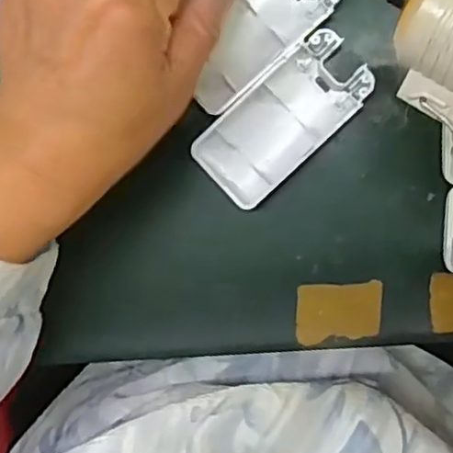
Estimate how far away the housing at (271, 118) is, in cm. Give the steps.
Edges: (226, 194), (366, 65)
Actual size ≈ 9.9 cm
Size in pixels = √((366 − 226)² + (194 − 65)²) = 190 px
Focal length ≈ 630 px
Depth = focal length × actual size / size in pixels = 630 × 9.9 / 190 = 32.8 cm
